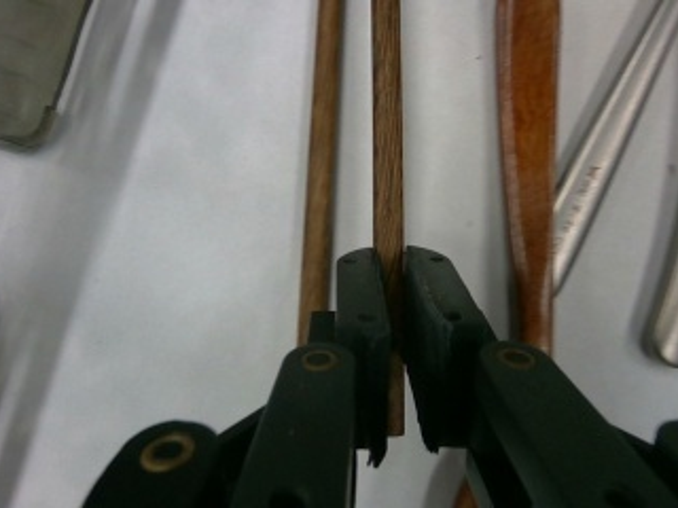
point x=15, y=231 camera depth = 0.130 metres
depth at point x=645, y=316 = 0.121 metres
point x=54, y=282 observed depth = 0.129 metres
point x=645, y=316 ↔ point x=128, y=377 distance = 0.142 metres
spatial distance point x=579, y=333 to point x=54, y=282 = 0.145 metres
